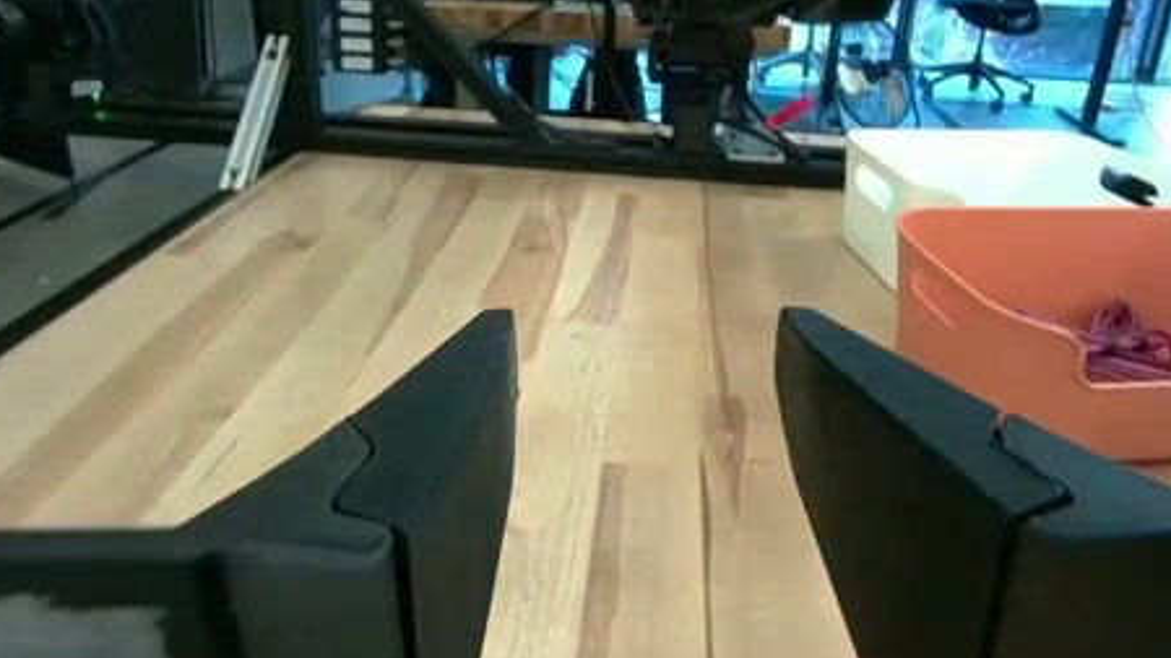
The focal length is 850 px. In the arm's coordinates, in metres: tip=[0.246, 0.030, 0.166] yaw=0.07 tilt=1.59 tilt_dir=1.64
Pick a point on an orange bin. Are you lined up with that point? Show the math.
Orange bin: pixel (1010, 271)
Spot straight below the gripper: below the image
Error right in the image ≈ 0.233 m
Error up in the image ≈ 0.352 m
Image right, in the arm's axes = (cos(yaw), sin(yaw)) = (cos(0.07), sin(0.07)) = (0.998, 0.070)
Image up, in the arm's axes = (-sin(yaw), cos(yaw)) = (-0.070, 0.998)
Move = error right × image right + error up × image up = 0.233 × (0.998, 0.070) + 0.352 × (-0.070, 0.998) = (0.208, 0.368) m
Goal = tip + move = (0.246, 0.030) + (0.208, 0.368) = (0.454, 0.398) m
Length of the move = √(0.208² + 0.368²) = 0.423 m
Lined up (within 0.02 m)? 0.423 ≥ 0.02, so no
